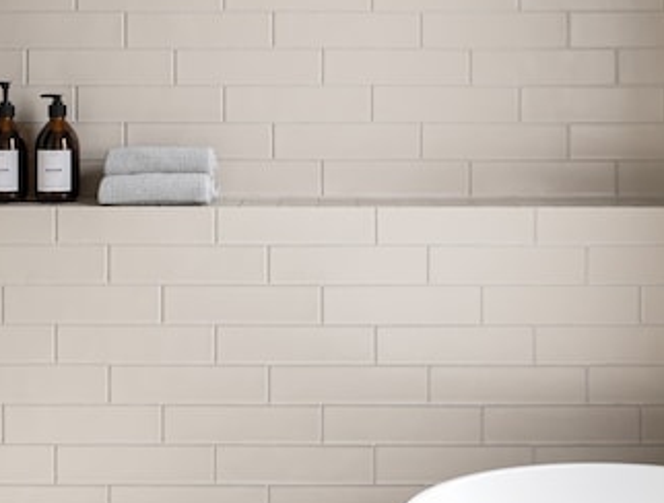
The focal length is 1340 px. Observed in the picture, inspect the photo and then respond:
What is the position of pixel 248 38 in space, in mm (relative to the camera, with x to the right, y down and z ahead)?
(-212, -540, 3394)

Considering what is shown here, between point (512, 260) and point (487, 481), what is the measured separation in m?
0.65

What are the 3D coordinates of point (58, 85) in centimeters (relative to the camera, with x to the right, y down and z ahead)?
(-69, -42, 340)

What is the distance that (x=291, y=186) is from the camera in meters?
3.42

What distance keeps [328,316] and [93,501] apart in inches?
28.6

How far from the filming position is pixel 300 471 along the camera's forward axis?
3227mm

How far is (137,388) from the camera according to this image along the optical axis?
10.5ft

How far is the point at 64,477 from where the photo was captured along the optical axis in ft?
10.6

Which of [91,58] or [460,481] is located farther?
[91,58]

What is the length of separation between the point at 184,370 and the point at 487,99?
3.38 ft

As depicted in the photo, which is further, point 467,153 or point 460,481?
point 467,153

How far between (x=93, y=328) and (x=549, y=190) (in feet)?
3.95

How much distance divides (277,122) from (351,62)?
0.24 meters

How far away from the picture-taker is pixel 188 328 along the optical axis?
3.20 meters

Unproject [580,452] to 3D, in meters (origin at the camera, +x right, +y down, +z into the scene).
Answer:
(0.60, 0.49, 3.25)

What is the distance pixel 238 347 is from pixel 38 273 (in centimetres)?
51

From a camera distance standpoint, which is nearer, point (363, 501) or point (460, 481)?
point (460, 481)

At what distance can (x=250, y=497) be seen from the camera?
10.6 feet

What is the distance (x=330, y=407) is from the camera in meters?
3.23

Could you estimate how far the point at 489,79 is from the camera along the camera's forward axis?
3.42 meters

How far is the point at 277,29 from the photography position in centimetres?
339
